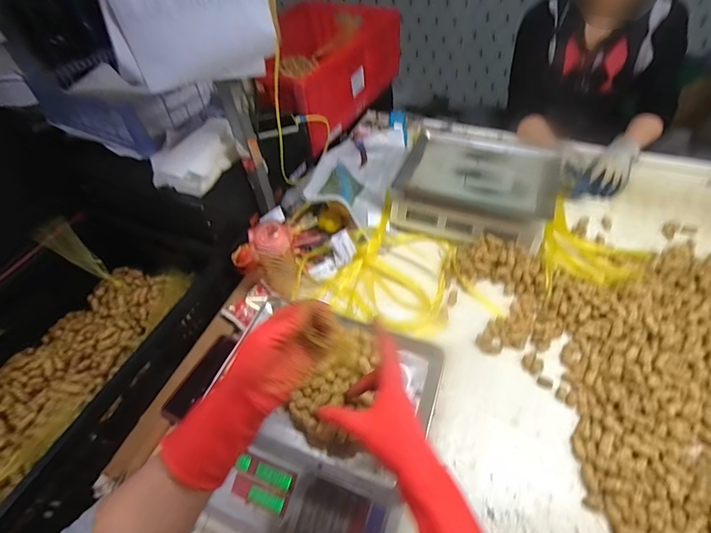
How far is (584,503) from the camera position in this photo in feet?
1.819

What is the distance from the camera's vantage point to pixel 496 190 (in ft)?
2.799

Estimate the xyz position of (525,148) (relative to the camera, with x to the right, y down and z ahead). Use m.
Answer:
(0.412, -0.285, 0.905)

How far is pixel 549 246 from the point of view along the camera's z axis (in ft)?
2.840

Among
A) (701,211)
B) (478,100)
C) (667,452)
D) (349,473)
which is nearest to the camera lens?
(349,473)

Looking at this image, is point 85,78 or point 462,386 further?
point 85,78

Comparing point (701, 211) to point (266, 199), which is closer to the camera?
point (266, 199)

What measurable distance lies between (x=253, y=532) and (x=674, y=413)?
67.5 centimetres

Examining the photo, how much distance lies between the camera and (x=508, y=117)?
1.203 meters

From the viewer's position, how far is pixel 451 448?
24.20 inches

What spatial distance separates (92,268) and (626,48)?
1444mm

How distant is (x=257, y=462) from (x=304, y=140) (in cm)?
74.9

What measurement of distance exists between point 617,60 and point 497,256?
0.677 metres

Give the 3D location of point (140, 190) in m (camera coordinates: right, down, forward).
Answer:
(-0.652, -0.231, 1.134)

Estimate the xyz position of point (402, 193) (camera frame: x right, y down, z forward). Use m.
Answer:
(0.110, -0.174, 0.883)

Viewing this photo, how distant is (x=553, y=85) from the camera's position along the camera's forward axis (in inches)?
42.63

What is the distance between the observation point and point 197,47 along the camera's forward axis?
54.6cm

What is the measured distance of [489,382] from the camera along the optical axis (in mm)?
687

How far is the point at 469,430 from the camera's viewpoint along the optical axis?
63.5 centimetres

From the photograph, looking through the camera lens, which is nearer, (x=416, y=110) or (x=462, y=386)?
(x=462, y=386)

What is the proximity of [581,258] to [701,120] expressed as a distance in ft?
6.619

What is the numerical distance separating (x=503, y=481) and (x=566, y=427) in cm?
14.2

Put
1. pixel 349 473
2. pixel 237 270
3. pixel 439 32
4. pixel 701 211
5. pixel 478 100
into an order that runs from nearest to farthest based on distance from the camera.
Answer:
pixel 349 473, pixel 237 270, pixel 701 211, pixel 439 32, pixel 478 100
